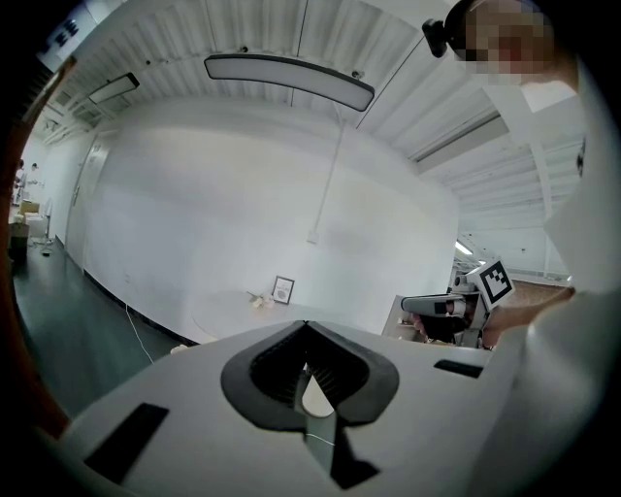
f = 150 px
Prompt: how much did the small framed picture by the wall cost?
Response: i can't tell what it cost from a photo.

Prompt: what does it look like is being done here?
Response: someone seems to be using a hand-held gripper with black jaws to handle a small whitish item.

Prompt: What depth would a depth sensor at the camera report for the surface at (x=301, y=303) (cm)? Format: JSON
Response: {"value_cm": 120.3}

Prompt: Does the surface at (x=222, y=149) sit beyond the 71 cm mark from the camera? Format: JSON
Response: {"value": true}

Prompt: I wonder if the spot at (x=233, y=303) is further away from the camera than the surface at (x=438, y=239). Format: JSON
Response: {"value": false}

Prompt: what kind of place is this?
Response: a white-walled indoor workspace

